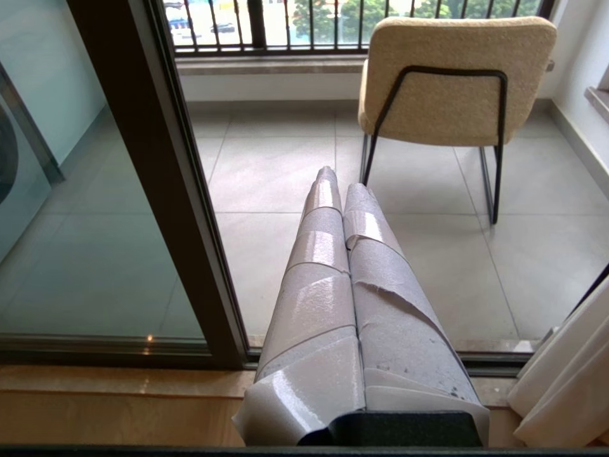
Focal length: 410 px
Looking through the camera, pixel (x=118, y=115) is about 2.1 ft away.
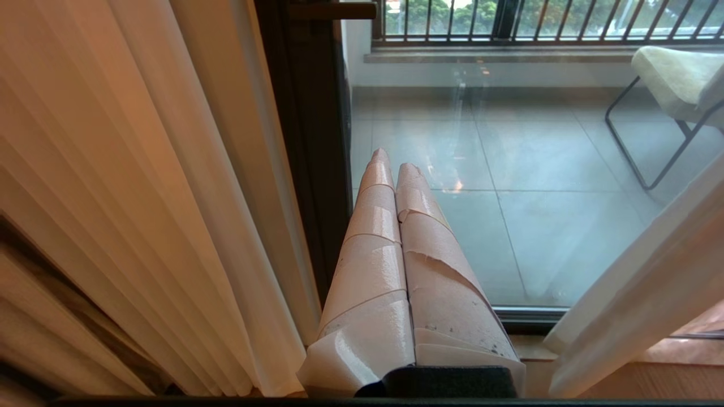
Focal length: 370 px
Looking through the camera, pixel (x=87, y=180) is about 1.5 ft away.
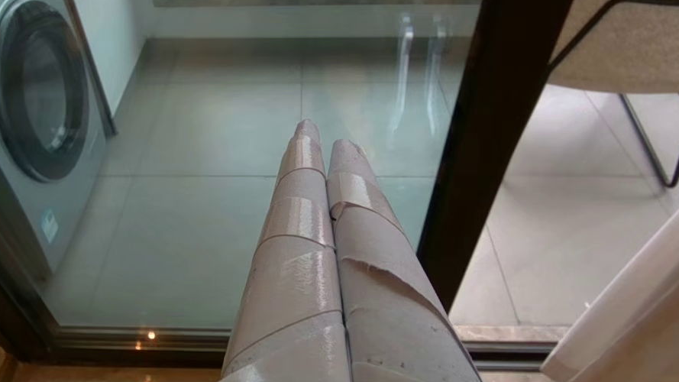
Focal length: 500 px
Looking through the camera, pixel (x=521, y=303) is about 4.8 ft away.
